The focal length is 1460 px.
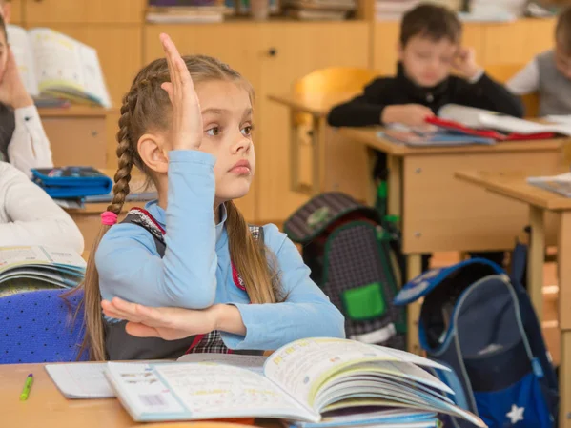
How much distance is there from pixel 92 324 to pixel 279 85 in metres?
5.52

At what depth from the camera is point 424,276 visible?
3.70 m

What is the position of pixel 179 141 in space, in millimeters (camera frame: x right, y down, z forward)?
(-122, -84, 1686)

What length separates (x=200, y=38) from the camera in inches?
284

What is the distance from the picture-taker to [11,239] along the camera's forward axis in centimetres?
267

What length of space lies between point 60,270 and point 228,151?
52cm

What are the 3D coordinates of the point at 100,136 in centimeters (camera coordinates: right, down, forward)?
(-58, -24, 461)

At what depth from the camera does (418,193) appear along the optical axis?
4557 mm

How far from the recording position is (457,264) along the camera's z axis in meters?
3.58

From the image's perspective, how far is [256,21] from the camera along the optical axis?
7342mm

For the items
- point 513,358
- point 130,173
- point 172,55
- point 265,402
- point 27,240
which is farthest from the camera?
point 513,358

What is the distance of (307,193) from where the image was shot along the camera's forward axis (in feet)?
20.1

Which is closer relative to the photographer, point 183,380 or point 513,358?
point 183,380

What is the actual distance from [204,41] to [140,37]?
321 millimetres

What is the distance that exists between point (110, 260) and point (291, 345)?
34 centimetres

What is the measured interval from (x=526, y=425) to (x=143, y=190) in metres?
1.72

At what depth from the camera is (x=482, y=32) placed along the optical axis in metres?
7.64

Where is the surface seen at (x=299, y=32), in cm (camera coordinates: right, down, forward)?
(7, -91, 737)

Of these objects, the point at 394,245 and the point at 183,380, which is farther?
the point at 394,245

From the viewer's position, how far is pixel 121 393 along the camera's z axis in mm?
1395

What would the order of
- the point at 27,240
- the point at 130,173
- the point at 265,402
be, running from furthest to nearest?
the point at 27,240 > the point at 130,173 > the point at 265,402

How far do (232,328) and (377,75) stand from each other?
4.72 metres

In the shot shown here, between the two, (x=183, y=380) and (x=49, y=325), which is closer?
(x=183, y=380)
